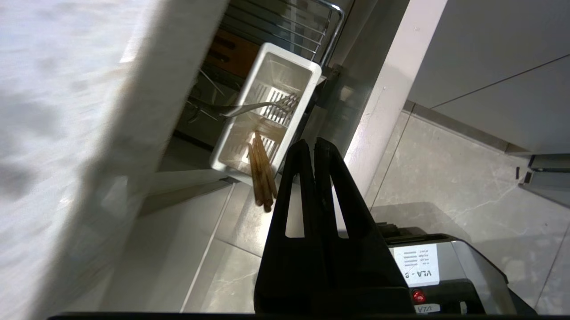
From the camera's point of view, is the spot at 35,54 or the spot at 439,212 farther away? The spot at 439,212.
Which one is closer up, the spot at 11,47 or the spot at 413,179? The spot at 11,47.
Q: distance between the spot at 413,179 and the spot at 404,158? 2.9 in.
I need to know: is the spot at 404,158 over 20 in from the camera? Answer yes or no. Yes.
